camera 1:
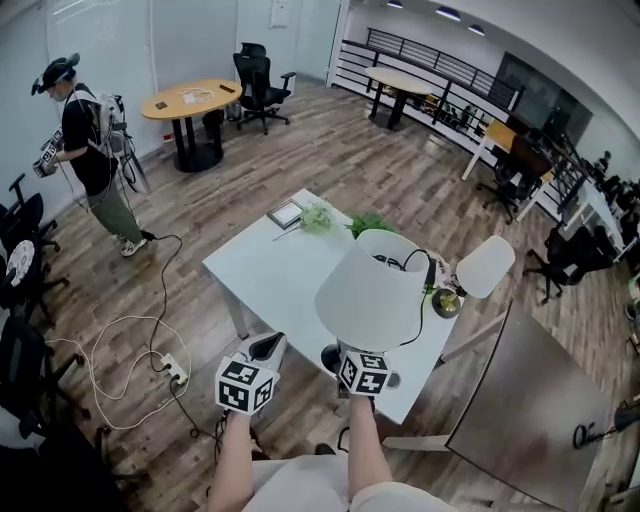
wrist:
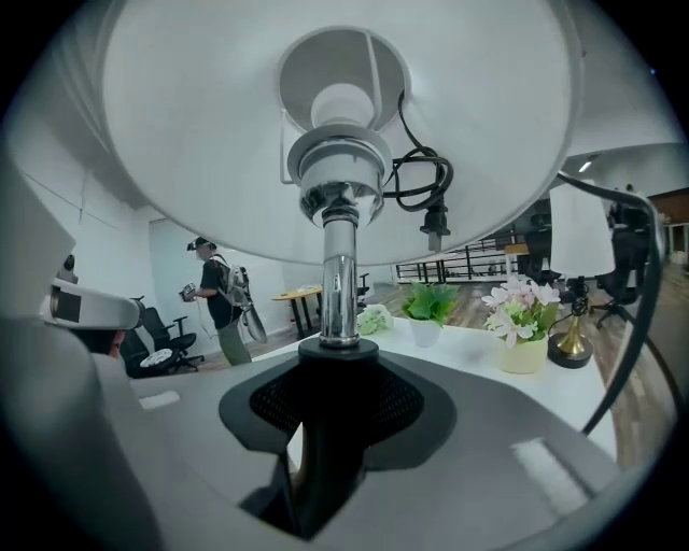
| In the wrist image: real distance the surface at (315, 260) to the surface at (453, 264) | 4.1 meters |
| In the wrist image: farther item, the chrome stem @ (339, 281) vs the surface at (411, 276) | the surface at (411, 276) |
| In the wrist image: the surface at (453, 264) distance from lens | 3.4 meters |
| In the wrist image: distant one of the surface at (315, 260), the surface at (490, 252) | the surface at (490, 252) |
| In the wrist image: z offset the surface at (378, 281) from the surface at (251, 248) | 4.1 meters |
